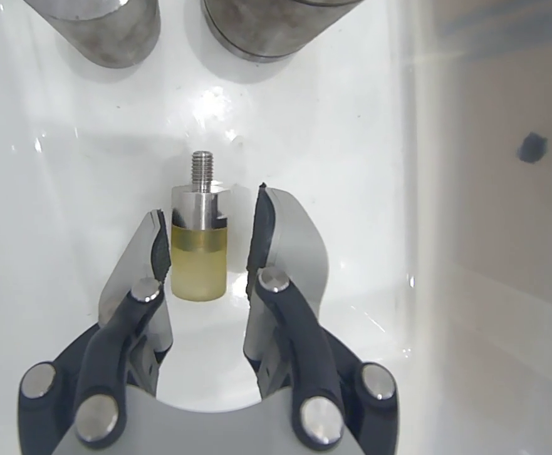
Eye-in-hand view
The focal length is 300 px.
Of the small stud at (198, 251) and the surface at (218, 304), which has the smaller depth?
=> small stud at (198, 251)
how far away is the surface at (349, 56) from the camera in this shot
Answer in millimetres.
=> 135
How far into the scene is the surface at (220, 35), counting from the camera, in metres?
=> 0.109
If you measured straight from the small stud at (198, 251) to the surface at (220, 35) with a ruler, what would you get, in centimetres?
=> 8.4
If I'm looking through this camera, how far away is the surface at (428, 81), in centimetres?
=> 14.3
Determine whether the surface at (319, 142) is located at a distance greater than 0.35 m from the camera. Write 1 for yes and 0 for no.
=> 0
